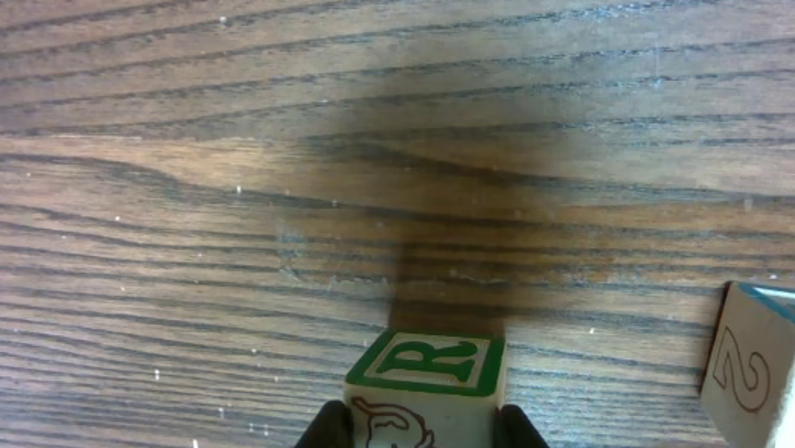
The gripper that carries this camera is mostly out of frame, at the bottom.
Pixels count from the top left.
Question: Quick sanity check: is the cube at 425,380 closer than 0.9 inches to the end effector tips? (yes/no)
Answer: Yes.

